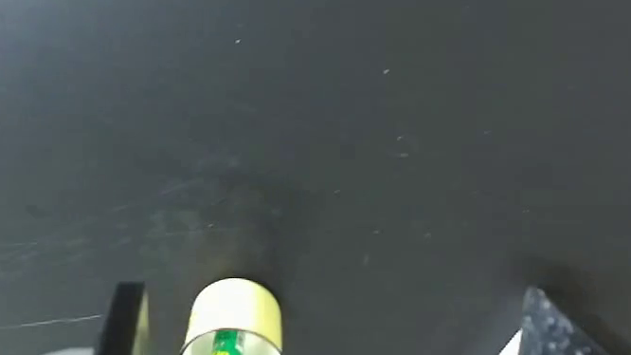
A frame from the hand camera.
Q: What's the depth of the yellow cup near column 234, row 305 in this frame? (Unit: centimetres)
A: I'd estimate 62.4 cm.
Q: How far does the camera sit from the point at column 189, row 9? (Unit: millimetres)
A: About 548 mm from the camera.
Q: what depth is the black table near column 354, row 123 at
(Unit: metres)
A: I'd estimate 0.598 m.
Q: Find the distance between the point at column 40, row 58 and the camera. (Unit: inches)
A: I'd say 22.0 in.
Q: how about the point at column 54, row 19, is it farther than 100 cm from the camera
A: nope
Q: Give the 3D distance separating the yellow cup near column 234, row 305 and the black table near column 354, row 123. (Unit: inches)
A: approx 7.6 in
